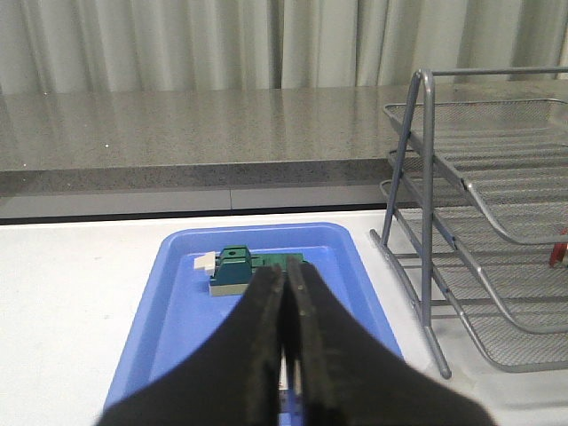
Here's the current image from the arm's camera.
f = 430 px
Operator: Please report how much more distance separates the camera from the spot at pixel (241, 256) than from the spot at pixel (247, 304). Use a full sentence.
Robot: The depth offset of the spot at pixel (241, 256) relative to the spot at pixel (247, 304) is 44.4 cm.
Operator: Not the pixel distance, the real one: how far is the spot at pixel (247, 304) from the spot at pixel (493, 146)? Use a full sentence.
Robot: The segment joining the spot at pixel (247, 304) and the spot at pixel (493, 146) has a length of 55.5 cm.
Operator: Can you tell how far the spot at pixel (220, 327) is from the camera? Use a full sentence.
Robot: The picture puts the spot at pixel (220, 327) at a depth of 8.3 cm.
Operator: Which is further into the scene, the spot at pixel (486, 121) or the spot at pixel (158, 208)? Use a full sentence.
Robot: Of the spot at pixel (486, 121) and the spot at pixel (158, 208), the one farther from the camera is the spot at pixel (158, 208).
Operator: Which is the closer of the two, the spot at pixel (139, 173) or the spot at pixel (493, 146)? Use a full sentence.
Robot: Between the spot at pixel (139, 173) and the spot at pixel (493, 146), the one more in the foreground is the spot at pixel (493, 146).
